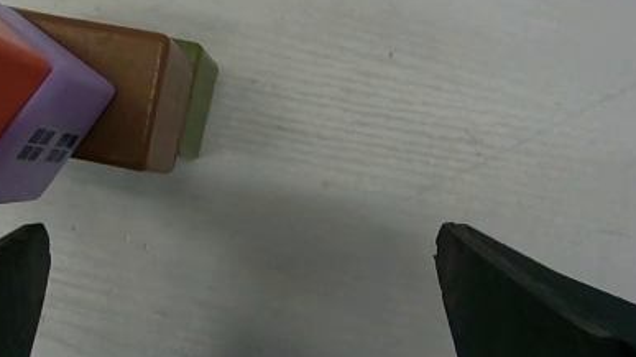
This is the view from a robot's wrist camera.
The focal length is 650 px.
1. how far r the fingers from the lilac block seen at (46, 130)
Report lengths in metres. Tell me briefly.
roughly 0.053 m
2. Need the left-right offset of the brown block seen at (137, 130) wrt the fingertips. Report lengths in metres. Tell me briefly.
0.022 m left, more or less.
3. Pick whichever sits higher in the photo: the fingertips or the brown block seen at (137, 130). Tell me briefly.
The brown block seen at (137, 130) is higher in the photo.
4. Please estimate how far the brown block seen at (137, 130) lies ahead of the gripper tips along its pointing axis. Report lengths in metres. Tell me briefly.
Approx. 0.007 m.
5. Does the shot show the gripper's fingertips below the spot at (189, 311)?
No.
